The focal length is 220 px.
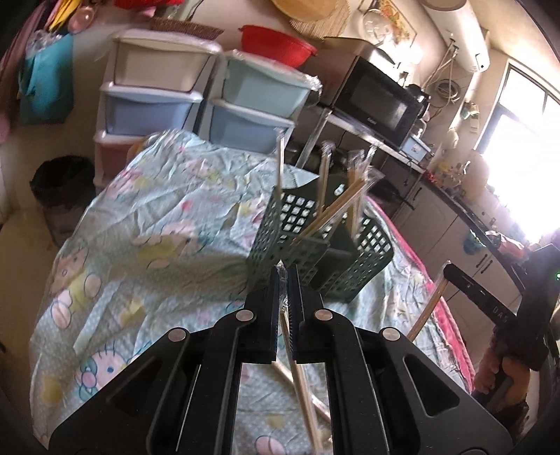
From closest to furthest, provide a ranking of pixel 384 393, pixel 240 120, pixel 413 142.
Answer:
1. pixel 384 393
2. pixel 240 120
3. pixel 413 142

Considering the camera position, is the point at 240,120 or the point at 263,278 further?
the point at 240,120

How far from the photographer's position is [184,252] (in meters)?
0.266

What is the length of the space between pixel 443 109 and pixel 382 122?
4.224ft

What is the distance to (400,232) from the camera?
1.575 metres

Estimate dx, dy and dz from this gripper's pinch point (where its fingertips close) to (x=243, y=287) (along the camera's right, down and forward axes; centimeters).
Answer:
(-4.6, 4.9, 13.9)

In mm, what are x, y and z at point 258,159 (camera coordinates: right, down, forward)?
(-63, -189, 627)

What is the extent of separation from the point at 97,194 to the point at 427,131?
229.2 cm

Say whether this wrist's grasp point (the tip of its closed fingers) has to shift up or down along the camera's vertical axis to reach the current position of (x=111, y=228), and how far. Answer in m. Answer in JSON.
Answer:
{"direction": "up", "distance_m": 0.027}

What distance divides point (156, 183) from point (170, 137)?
204 millimetres

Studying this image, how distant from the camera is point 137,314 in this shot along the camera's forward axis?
0.178 metres

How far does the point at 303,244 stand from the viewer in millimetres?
229

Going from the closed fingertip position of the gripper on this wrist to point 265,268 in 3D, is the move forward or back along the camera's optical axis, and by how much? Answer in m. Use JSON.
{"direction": "forward", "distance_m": 0.117}

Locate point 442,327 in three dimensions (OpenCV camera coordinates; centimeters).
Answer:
(38.4, 24.6, 35.3)

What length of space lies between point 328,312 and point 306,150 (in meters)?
0.782

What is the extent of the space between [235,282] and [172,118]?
55.9cm

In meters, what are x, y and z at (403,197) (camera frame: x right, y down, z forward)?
(0.967, -0.196, 1.482)

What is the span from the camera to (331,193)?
27.9 centimetres

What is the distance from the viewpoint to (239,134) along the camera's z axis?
2.246 ft

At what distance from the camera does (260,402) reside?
160 millimetres

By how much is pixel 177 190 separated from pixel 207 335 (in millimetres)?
353

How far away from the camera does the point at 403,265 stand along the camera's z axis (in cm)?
48.2

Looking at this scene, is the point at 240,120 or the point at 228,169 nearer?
the point at 228,169

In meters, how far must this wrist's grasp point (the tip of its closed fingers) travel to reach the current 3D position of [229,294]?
0.145

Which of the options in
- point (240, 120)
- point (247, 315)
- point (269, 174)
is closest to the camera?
point (247, 315)

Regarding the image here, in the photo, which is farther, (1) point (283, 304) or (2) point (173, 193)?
(2) point (173, 193)

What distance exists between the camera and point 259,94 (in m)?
0.596
